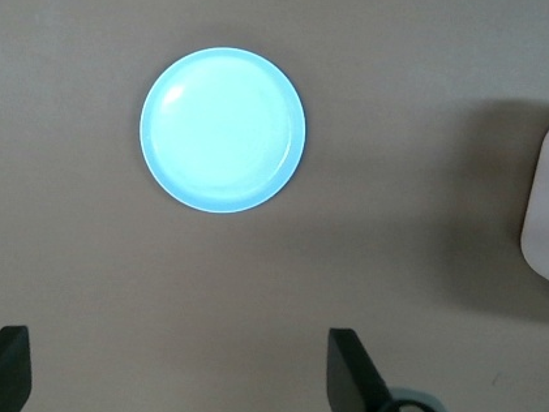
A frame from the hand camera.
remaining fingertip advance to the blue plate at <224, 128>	43 centimetres.
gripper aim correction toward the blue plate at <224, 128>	Right by 3 centimetres, up by 7 centimetres.
